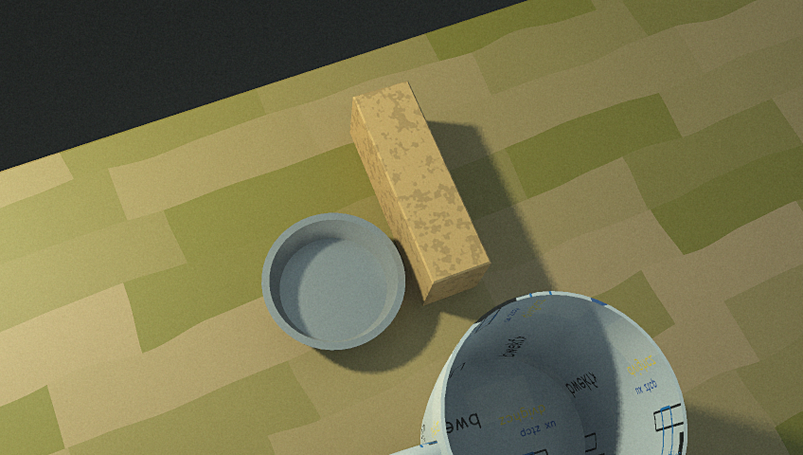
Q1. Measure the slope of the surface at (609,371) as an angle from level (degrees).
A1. 87°

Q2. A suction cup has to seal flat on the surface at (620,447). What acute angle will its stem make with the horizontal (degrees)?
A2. 4°

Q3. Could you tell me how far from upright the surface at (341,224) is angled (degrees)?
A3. 16°

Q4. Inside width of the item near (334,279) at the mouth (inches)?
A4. 2.3 in

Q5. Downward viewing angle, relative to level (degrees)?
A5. 68°

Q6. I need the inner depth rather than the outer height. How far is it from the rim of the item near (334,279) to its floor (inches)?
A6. 0.5 in

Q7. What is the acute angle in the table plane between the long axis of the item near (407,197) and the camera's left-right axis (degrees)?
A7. 68°

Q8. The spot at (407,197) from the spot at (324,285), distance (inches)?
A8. 2.3 in

